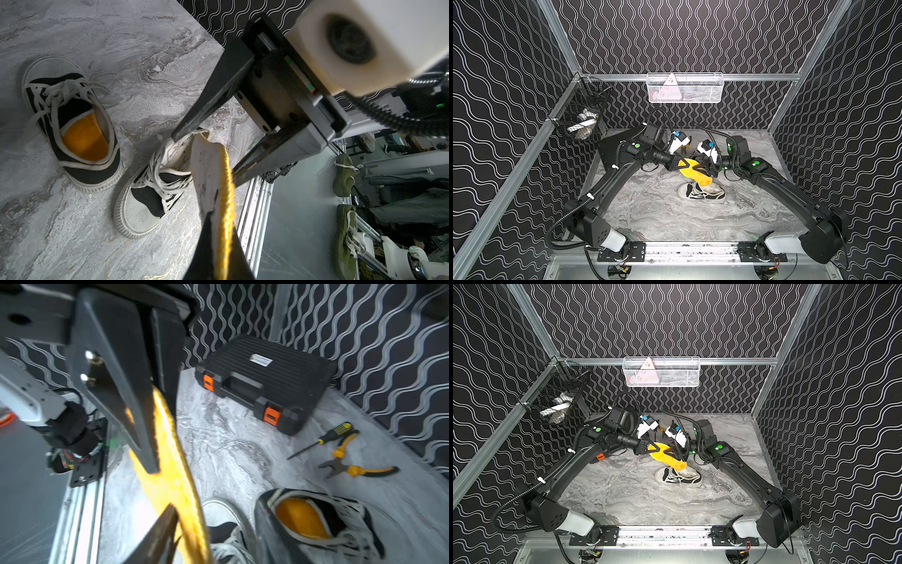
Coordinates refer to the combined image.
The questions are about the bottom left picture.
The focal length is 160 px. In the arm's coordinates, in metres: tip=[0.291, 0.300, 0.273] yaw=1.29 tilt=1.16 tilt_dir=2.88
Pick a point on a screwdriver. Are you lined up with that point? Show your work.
Screwdriver: pixel (322, 440)
Where the gripper would land if it went straight down: (223, 543)
Gap right in the image ≈ 0.254 m
Gap up in the image ≈ 0.199 m
Image right, in the arm's axes = (cos(yaw), sin(yaw)) = (cos(1.29), sin(1.29)) = (0.277, 0.961)
Image up, in the arm's axes = (-sin(yaw), cos(yaw)) = (-0.961, 0.277)
Move = gap right * image right + gap up * image up = 0.254 * (0.277, 0.961) + 0.199 * (-0.961, 0.277) = (-0.121, 0.299) m
Target = tip + move = (0.291, 0.300) + (-0.121, 0.299) = (0.170, 0.599) m
Distance to move = sqrt((-0.121)^2 + 0.299^2) = 0.323 m
Lined up (within 0.02 m)? 0.323 >= 0.02, so no
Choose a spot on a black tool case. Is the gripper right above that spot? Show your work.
Black tool case: pixel (264, 381)
Where the gripper would land if it went straight down: (223, 543)
Gap right in the image ≈ 0.125 m
Gap up in the image ≈ 0.351 m
Image right, in the arm's axes = (cos(yaw), sin(yaw)) = (cos(1.29), sin(1.29)) = (0.277, 0.961)
Image up, in the arm's axes = (-sin(yaw), cos(yaw)) = (-0.961, 0.277)
Move = gap right * image right + gap up * image up = 0.125 * (0.277, 0.961) + 0.351 * (-0.961, 0.277) = (-0.303, 0.217) m
Target = tip + move = (0.291, 0.300) + (-0.303, 0.217) = (-0.012, 0.517) m
Distance to move = sqrt((-0.303)^2 + 0.217^2) = 0.373 m
Lined up (within 0.02 m)? 0.373 >= 0.02, so no
